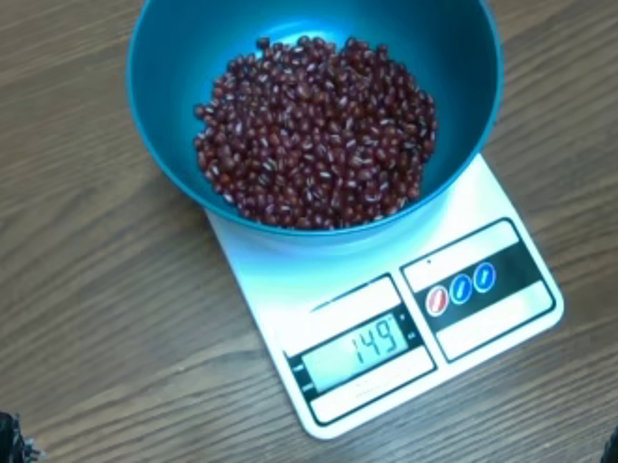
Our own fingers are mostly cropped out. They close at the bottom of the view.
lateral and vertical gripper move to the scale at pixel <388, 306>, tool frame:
right by 0.034 metres and down by 0.103 metres
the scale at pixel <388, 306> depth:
0.320 metres
